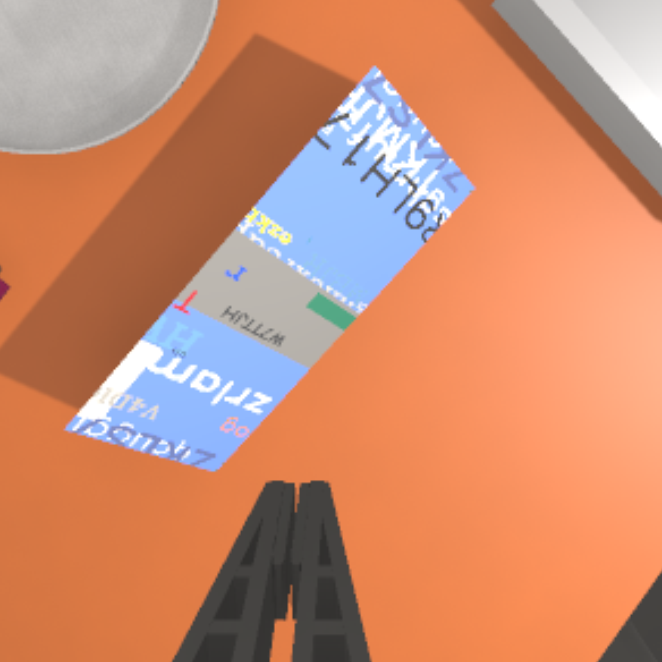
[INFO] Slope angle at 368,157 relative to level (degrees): 42
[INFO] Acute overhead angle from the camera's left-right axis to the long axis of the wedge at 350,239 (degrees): 48
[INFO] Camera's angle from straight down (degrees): 12
